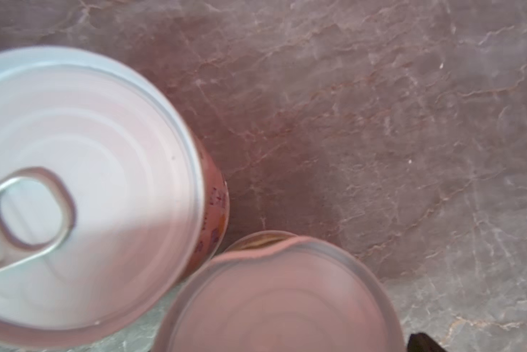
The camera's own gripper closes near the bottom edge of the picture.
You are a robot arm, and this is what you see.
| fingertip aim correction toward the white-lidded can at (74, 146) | 60 mm left; 73 mm up |
